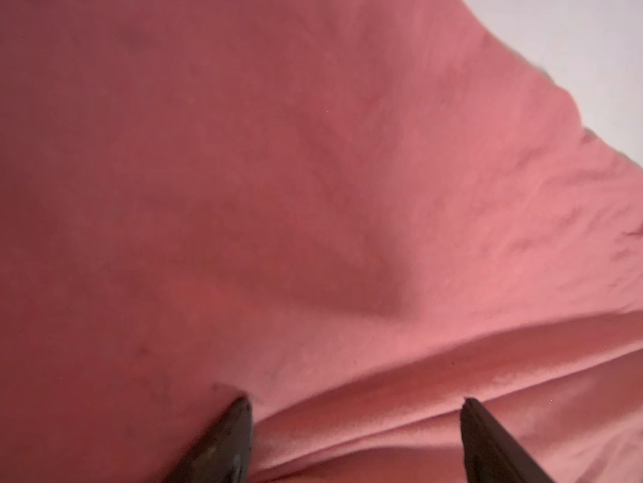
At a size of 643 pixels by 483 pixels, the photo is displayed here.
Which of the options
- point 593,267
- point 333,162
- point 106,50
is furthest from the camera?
point 593,267

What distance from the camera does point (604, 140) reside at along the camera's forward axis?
0.447 ft

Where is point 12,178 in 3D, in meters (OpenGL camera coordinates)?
(-0.064, 0.012, -0.072)

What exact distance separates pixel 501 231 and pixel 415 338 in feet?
0.18

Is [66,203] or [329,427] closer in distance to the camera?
[66,203]

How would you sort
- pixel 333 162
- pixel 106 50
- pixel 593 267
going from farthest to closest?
1. pixel 593 267
2. pixel 333 162
3. pixel 106 50

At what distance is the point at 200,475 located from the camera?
0.222ft

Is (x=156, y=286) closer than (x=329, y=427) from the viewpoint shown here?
Yes

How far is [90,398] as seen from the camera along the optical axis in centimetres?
8.4

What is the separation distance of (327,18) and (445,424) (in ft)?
0.50

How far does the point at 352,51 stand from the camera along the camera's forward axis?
0.09 m

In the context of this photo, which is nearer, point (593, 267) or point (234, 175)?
point (234, 175)

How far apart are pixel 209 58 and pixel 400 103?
0.184ft

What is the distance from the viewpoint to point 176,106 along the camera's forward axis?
0.255 feet

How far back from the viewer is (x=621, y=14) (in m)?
0.13

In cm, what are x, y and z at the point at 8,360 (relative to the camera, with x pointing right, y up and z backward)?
(-7.0, -2.6, -7.7)

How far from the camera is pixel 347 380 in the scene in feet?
0.37

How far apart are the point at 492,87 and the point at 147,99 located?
0.364ft

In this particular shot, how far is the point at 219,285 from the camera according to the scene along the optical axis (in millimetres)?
90

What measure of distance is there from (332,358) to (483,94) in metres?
0.10

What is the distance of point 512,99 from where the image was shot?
11.0 centimetres

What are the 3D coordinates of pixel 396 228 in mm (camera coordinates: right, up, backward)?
(28, 4, -105)
